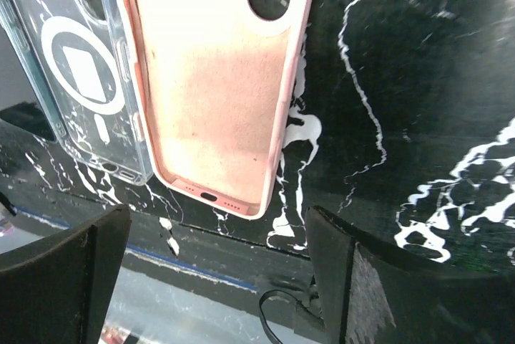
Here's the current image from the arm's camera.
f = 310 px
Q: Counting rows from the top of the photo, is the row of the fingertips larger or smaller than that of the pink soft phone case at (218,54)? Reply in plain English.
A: The row number is larger for the fingertips.
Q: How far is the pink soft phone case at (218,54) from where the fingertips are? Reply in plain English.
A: Distance is 7 centimetres.
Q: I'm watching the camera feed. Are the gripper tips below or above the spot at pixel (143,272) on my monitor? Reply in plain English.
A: In the photo, the gripper tips are above the spot at pixel (143,272).
